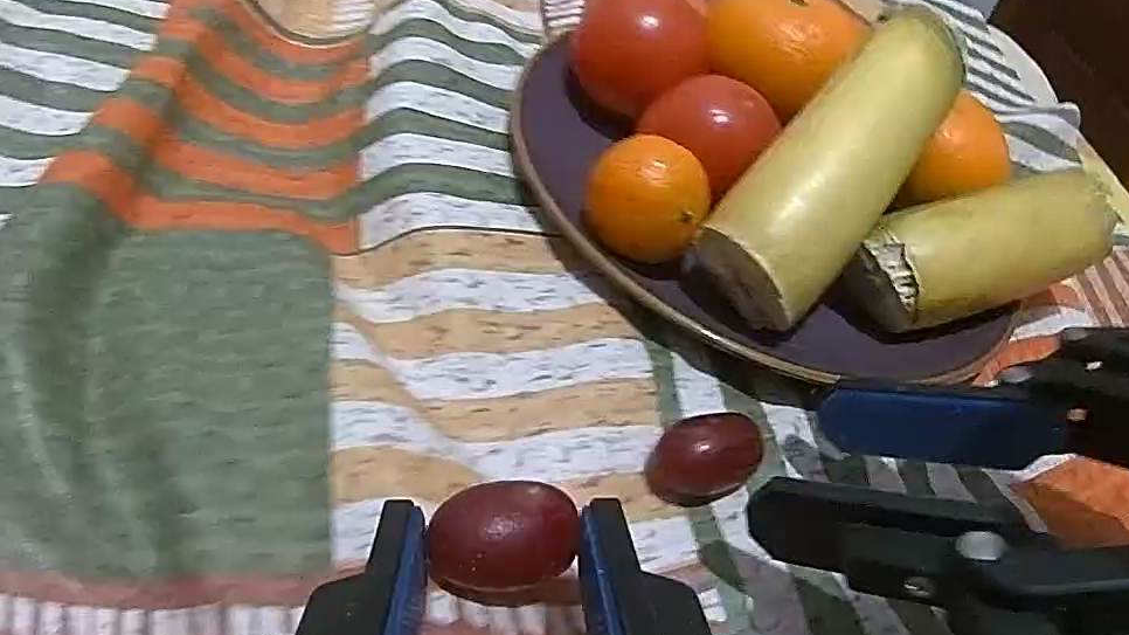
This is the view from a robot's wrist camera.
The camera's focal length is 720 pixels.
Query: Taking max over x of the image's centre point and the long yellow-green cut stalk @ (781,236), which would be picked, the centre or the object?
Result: the object
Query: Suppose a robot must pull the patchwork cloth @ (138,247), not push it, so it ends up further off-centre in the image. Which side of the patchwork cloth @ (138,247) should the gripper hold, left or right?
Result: left
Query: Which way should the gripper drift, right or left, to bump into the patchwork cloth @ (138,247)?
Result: left
